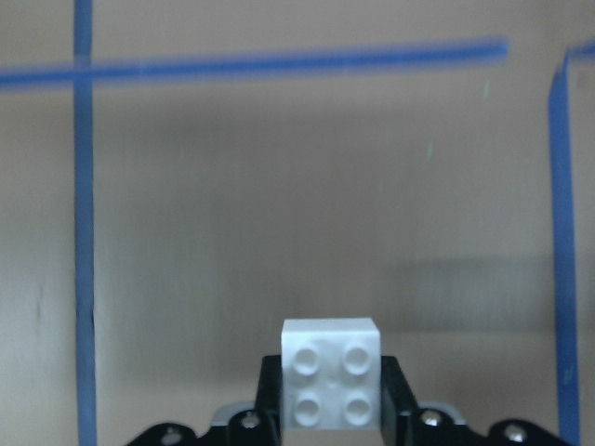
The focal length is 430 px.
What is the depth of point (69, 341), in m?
0.22
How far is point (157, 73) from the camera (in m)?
0.22
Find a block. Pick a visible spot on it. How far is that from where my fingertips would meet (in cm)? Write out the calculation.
Where the fingertips would meet: pixel (333, 379), depth ≈ 16.0 cm
Block: pixel (329, 355), depth ≈ 13.8 cm
Ahead = object depth - fingertip depth = 13.8 - 16.0 = -2.2 cm
Right of the fingertips ≈ -0.3 cm
Down from the fingertips ≈ -1.6 cm
Straight-line distance = √(ahead² + right² + down²) = √((-2.2)² + (-0.3)² + (-1.6)²) = 2.7 cm
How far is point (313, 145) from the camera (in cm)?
21.8
